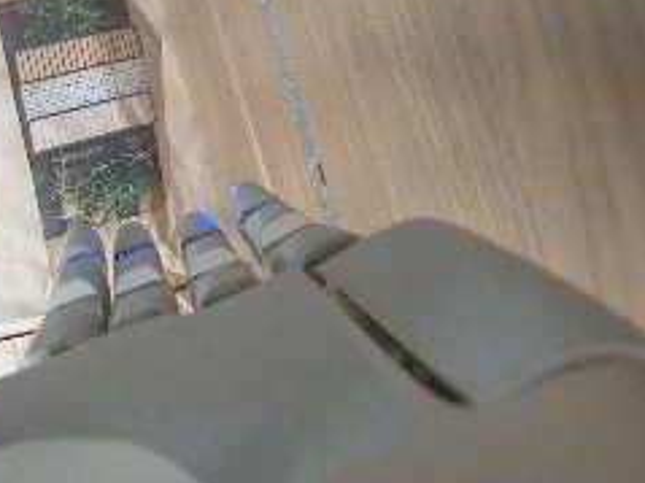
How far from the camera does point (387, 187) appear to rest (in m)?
0.268

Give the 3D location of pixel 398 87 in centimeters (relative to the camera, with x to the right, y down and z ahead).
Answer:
(2.5, -5.1, 23.4)

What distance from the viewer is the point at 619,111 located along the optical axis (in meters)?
0.160

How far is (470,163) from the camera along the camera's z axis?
8.41 inches

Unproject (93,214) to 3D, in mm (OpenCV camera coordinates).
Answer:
(-206, -20, 524)

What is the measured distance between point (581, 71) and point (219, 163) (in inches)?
15.31

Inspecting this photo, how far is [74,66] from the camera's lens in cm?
50.7

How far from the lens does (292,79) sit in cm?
31.8

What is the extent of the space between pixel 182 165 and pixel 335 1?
1.091ft

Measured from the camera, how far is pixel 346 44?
255mm

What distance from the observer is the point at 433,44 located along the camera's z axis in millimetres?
206

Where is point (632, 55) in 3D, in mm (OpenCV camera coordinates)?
(61, -37, 151)

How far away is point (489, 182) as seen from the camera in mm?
208

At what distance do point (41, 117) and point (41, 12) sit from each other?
9.0 cm

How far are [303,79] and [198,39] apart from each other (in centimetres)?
19.4

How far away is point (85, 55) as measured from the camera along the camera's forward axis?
51.1 cm
